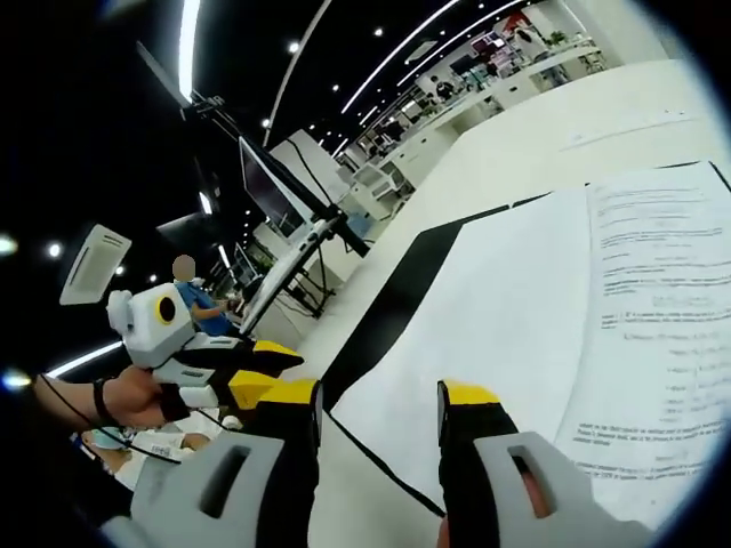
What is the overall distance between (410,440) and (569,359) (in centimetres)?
12.0

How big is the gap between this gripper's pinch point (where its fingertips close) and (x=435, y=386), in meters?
0.065

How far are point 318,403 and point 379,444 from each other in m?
0.112

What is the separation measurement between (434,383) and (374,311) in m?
0.181

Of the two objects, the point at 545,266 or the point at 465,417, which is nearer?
the point at 465,417

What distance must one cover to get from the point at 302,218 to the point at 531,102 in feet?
2.707

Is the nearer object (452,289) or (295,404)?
(295,404)

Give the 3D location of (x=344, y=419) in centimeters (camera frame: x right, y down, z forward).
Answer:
(-3.0, 14.0, 21.3)

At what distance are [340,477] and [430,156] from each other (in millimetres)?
2685

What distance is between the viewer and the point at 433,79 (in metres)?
3.816

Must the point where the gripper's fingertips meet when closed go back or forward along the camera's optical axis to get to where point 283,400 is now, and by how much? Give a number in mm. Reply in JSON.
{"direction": "back", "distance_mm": 44}

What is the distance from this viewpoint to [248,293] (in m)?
0.606

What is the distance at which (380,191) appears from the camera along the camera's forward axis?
3.172 m

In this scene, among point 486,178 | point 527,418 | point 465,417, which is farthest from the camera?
point 486,178

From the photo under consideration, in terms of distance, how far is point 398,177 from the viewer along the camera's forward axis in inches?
117.81

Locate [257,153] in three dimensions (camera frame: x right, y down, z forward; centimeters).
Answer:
(-22.1, -23.9, 37.4)

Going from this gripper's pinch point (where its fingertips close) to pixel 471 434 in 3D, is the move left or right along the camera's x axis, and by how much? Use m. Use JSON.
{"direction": "right", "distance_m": 0.027}

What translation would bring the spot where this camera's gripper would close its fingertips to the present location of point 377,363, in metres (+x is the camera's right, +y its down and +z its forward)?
(-0.001, 0.029, 0.126)

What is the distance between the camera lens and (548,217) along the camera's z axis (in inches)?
7.50

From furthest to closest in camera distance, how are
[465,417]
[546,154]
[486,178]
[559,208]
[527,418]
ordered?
1. [486,178]
2. [546,154]
3. [559,208]
4. [527,418]
5. [465,417]

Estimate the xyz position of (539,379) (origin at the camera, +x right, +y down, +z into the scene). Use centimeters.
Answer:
(9.7, 5.9, 10.9)

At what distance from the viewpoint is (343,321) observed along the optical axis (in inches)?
15.73

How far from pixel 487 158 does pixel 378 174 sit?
2.771 meters

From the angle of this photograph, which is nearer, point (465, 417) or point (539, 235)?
point (465, 417)

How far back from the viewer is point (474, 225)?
29.9cm

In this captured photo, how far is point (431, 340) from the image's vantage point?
214 millimetres

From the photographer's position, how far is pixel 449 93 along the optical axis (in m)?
3.821
